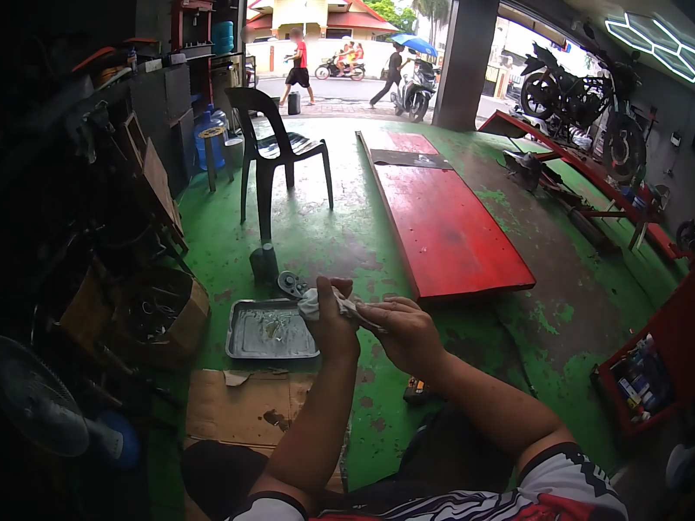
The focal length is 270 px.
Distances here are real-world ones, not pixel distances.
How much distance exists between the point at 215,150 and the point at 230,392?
1.562m

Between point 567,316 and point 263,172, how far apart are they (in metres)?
1.710

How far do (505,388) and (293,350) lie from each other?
30.17 inches

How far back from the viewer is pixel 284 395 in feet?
2.597

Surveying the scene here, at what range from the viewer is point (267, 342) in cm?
95.7

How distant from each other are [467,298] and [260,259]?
35.68 inches

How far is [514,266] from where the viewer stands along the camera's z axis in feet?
3.452

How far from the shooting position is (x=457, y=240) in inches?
46.70

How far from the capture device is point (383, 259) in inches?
49.87

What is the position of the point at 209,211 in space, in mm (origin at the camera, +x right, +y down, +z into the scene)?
(-908, -309, 1570)

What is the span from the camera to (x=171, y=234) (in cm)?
119.5

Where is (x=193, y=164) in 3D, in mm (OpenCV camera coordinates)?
(-1266, -748, 1812)

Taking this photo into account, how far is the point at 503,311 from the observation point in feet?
3.479

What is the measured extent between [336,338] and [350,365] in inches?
1.82

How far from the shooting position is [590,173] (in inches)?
51.55

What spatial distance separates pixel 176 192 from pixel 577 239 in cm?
300.4

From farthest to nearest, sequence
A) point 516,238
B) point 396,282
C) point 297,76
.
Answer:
point 297,76
point 516,238
point 396,282

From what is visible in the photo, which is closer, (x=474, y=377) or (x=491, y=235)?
(x=474, y=377)

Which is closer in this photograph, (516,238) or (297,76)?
(516,238)

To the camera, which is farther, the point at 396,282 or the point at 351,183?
the point at 351,183

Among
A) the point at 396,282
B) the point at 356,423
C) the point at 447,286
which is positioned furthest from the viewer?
the point at 396,282

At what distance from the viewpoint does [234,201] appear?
1600mm

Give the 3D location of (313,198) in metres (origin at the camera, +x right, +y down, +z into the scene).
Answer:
(-0.215, -0.385, 1.645)
